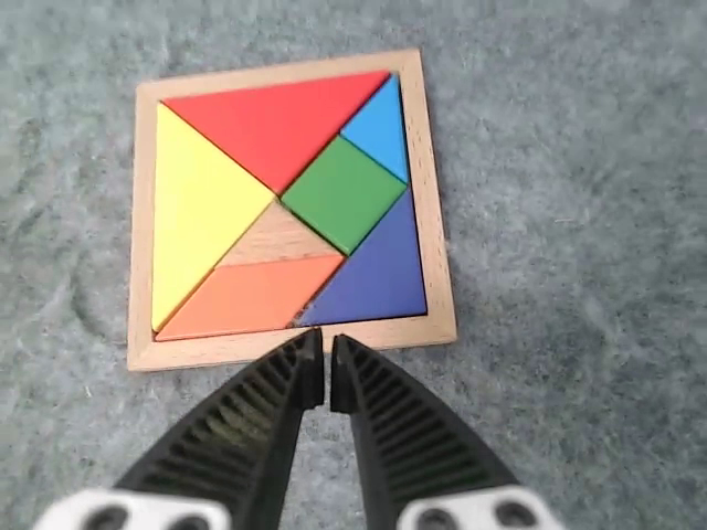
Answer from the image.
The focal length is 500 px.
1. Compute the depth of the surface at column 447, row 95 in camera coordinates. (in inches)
8.0
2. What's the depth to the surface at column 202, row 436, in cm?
9.1
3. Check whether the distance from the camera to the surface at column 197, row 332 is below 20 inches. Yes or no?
yes
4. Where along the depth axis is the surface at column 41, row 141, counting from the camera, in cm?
22.7
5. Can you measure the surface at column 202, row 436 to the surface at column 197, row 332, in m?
0.106
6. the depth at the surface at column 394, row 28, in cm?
21.5
